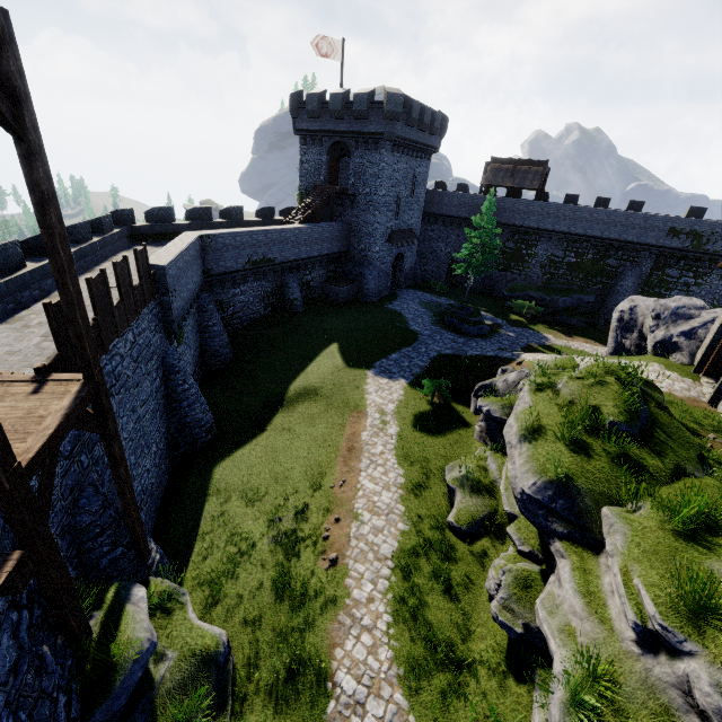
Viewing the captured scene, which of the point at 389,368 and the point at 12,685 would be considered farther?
the point at 389,368

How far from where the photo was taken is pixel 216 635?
917cm

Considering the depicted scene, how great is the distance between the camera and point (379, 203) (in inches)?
1291

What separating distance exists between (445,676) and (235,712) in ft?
16.7

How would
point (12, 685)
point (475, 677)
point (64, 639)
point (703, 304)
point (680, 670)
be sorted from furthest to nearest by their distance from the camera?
point (703, 304) → point (475, 677) → point (64, 639) → point (680, 670) → point (12, 685)

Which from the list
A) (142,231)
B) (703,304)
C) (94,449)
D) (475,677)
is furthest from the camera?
(142,231)

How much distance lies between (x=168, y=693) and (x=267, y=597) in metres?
3.23

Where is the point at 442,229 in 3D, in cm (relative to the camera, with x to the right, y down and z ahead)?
(1005, -1614, 4434)

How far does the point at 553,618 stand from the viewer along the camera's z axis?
749 centimetres

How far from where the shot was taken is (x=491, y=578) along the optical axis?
412 inches

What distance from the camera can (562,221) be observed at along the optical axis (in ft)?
122

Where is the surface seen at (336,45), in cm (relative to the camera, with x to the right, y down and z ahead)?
(-202, -2620, 3000)

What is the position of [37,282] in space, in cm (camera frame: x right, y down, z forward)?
(-1182, -287, 1320)

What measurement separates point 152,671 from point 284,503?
21.8 ft

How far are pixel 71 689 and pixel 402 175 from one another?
3740 centimetres

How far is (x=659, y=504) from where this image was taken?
8.10 m

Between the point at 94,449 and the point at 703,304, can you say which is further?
the point at 703,304

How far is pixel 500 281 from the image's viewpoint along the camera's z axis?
4278 centimetres

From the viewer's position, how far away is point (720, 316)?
16.5 metres

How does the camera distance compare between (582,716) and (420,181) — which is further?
(420,181)

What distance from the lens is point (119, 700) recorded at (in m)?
6.82

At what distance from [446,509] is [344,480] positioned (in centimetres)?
407

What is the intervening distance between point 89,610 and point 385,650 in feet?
22.6
